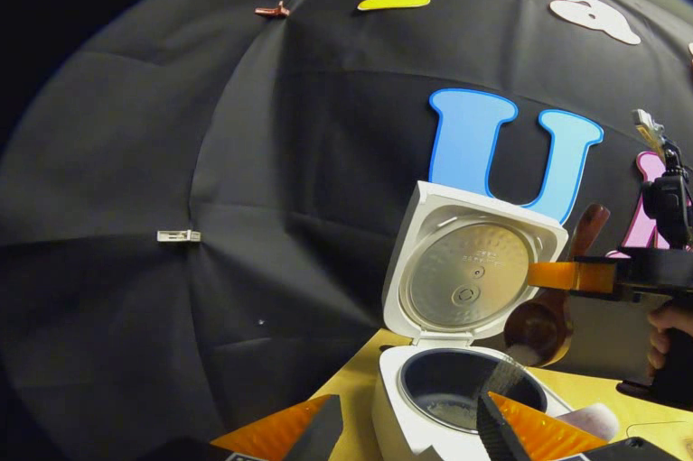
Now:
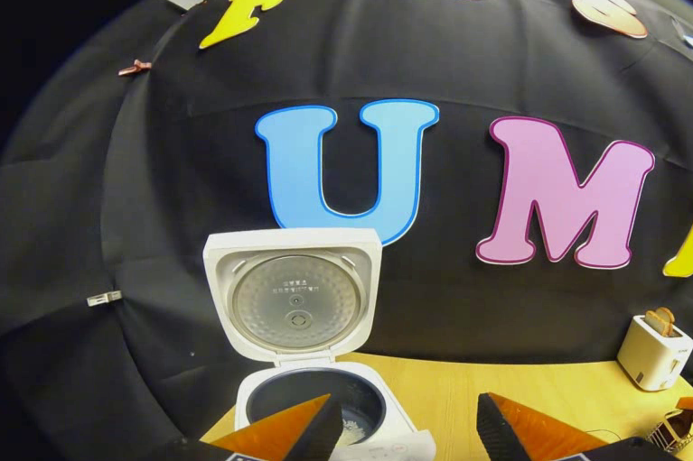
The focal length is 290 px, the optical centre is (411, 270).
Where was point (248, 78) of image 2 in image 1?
[424, 51]
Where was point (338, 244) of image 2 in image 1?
[542, 225]
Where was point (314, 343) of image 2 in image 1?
[461, 323]
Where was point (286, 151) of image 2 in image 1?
[460, 129]
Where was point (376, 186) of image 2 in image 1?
[540, 183]
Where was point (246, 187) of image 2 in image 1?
[401, 154]
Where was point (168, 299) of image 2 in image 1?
[254, 256]
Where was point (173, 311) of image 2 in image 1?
[255, 270]
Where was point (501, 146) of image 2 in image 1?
[642, 175]
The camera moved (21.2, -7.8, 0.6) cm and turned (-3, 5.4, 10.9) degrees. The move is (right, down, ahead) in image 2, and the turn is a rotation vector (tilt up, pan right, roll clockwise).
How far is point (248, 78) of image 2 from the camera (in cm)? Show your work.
Same point in image 1: (424, 51)
Lens distortion: too large to triangulate
Estimated depth ≈ 38.3 cm
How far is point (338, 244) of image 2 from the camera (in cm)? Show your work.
Same point in image 1: (542, 225)
Lens distortion: too large to triangulate
Estimated depth ≈ 35.7 cm
